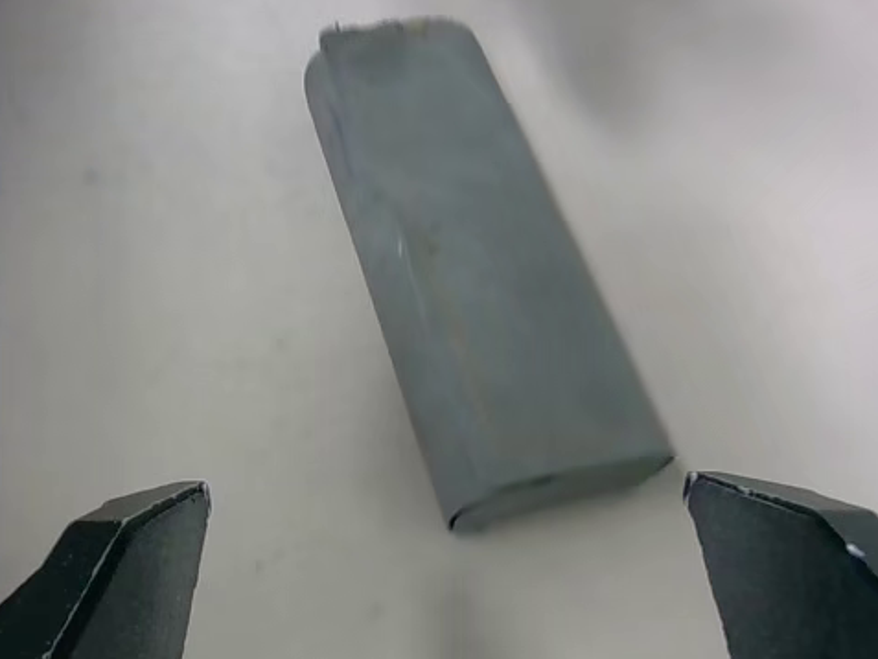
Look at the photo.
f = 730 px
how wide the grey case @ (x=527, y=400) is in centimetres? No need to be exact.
5 centimeters
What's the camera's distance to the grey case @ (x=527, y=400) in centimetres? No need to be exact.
17 centimeters
